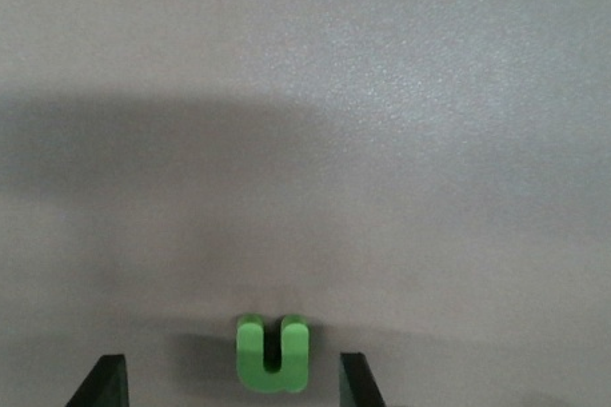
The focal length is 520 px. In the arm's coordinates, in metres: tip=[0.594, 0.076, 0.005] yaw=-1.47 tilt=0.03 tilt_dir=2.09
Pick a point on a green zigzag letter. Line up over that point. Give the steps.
Green zigzag letter: at (262, 376)
Going straight down, the gripper lands at: (233, 370)
Offset right in the image ≈ 0.009 m
Offset up in the image ≈ -0.003 m
Image right, in the arm's axes = (cos(yaw), sin(yaw)) = (cos(-1.47), sin(-1.47)) = (0.101, -0.995)
Image up, in the arm's axes = (-sin(yaw), cos(yaw)) = (0.995, 0.101)
Move = offset right × image right + offset up × image up = 0.009 × (0.101, -0.995) + (-0.003) × (0.995, 0.101) = (-0.002, -0.009) m
New position = tip + move = (0.594, 0.076) + (-0.002, -0.009) = (0.592, 0.067) m
Distance to move = √((-0.002)² + (-0.009)²) = 0.009 m
Lined up before moving (within 0.02 m)? 0.009 < 0.02, so yes
